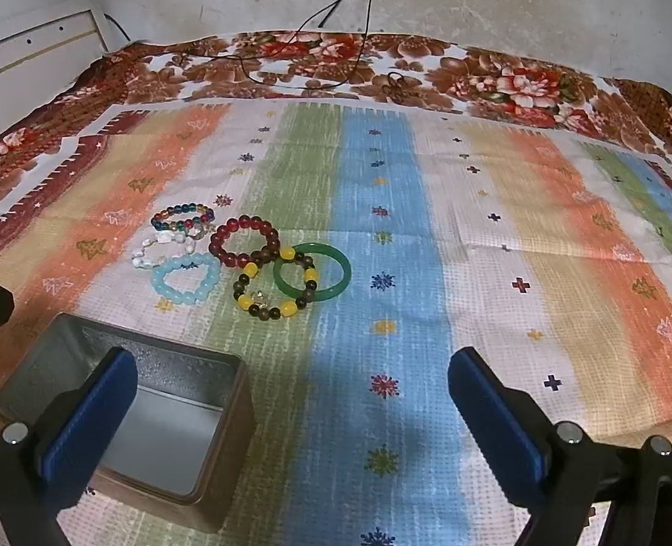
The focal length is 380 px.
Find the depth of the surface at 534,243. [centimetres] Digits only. 40.6
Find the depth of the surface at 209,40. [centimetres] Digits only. 96.6
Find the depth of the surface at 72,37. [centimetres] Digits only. 82.0
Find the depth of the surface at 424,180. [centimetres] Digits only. 49.8
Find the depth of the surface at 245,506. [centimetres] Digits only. 19.7
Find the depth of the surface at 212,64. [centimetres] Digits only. 85.5
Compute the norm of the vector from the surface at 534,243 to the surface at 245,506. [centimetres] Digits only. 39.4
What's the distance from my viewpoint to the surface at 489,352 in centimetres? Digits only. 29.8
